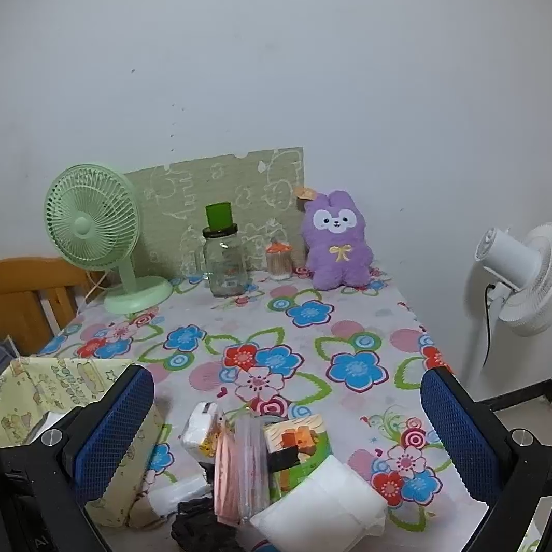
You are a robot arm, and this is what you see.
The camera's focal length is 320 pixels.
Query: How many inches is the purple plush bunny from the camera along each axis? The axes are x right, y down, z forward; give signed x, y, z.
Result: (3.9, -2.8, 24.9)
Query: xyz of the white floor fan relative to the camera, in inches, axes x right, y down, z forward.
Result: (22.0, 0.3, 23.1)
